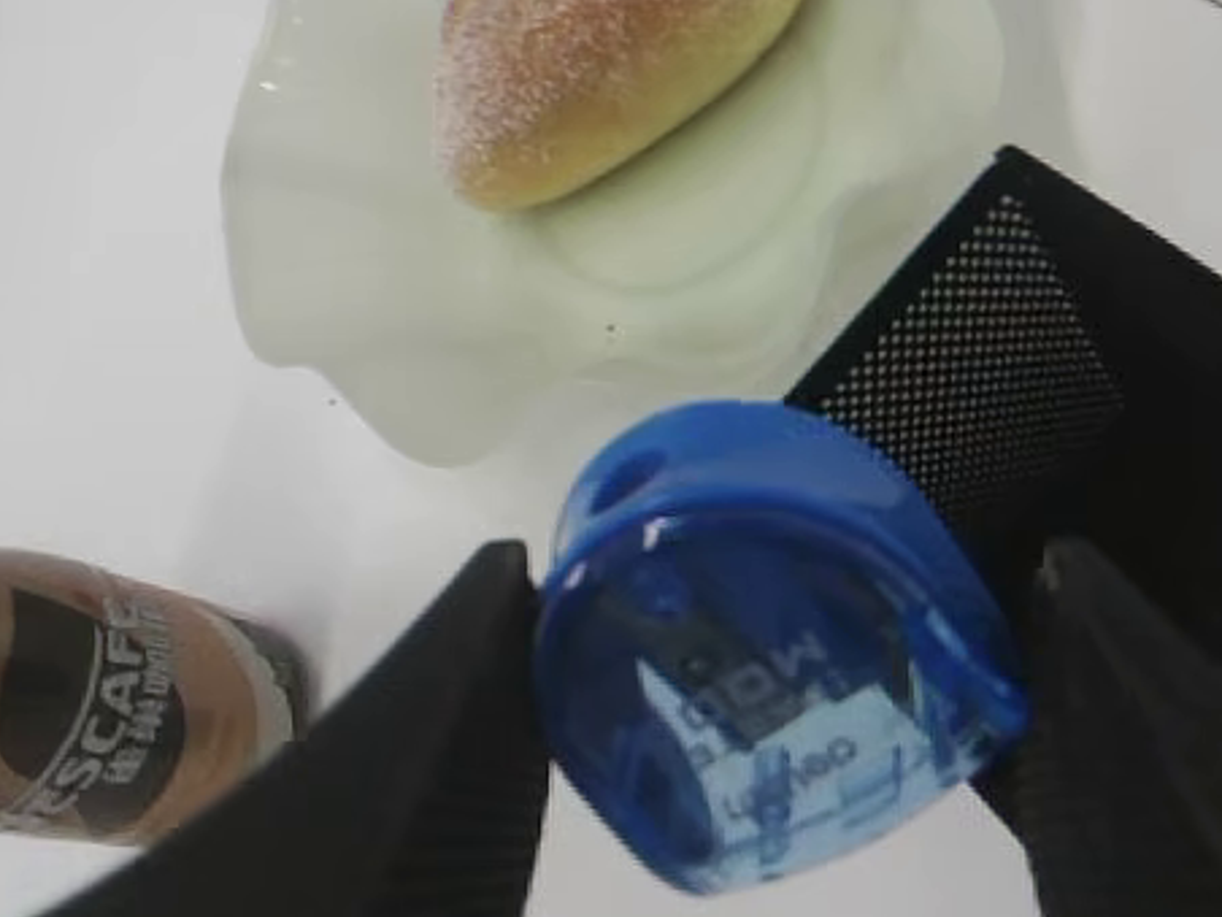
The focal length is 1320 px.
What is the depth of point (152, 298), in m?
0.438
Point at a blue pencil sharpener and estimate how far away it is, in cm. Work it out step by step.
Pixel: (774, 664)
Opposite edges: (558, 762), (936, 515)
Size in the image = √((936 − 558)² + (762 − 515)²) = 452 px
Actual size ≈ 3.8 cm
Distance from the camera = focal length × actual size ÷ size in the image = 1320 × 3.8 ÷ 452 = 11.1 cm
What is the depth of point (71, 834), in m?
0.294
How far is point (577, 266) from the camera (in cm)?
36.8
